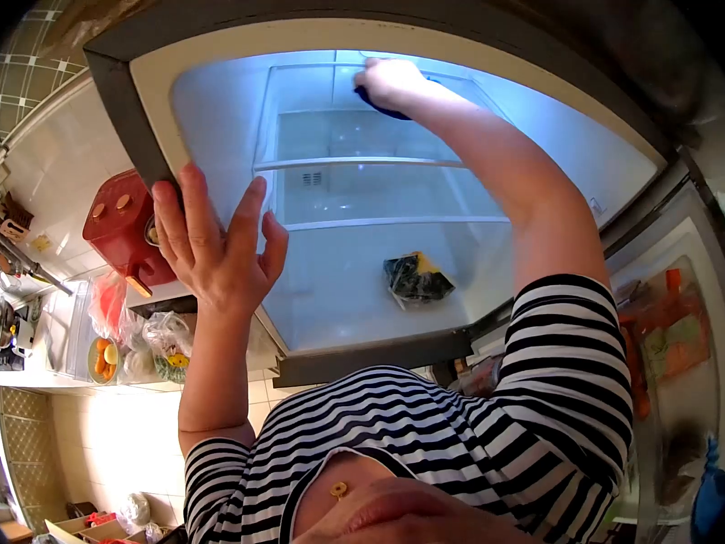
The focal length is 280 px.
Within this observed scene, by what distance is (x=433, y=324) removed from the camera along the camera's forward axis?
793mm

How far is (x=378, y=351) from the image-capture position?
2.043 feet

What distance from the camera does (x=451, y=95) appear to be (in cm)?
27.1

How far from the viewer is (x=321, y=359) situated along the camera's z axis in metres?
0.612

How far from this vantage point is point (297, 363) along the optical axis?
1.996ft

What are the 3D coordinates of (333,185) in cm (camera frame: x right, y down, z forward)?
(-8.2, -25.4, 78.8)

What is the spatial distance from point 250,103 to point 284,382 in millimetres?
565

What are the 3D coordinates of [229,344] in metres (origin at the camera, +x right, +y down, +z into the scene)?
(-0.130, 0.070, 0.244)

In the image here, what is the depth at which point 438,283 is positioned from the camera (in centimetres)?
62.3

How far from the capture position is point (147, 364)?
0.770 m

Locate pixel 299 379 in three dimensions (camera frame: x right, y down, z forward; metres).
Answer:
(-0.140, 0.239, 0.578)

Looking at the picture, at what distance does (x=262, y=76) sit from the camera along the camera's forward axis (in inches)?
14.60

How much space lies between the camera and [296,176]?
2.436 ft
